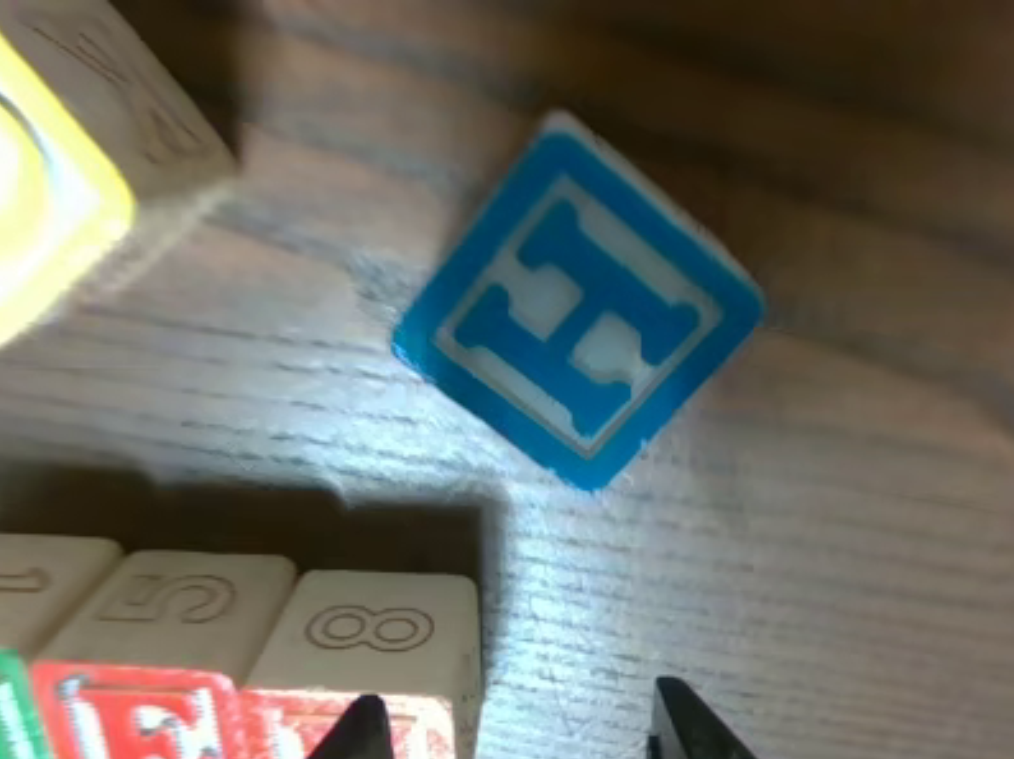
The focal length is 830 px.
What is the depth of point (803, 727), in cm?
14.6
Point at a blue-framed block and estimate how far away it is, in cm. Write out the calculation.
Location: (578, 277)
Edge pixels: (494, 428), (668, 204)
Apparent span = sqrt((668 - 494)^2 + (428 - 204)^2) = 284 px
Actual span: about 3.0 cm
Depth = focal length * actual span / apparent span = 830 * 3.0 / 284 = 8.8 cm
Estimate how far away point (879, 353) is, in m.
0.118
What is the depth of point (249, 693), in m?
0.114
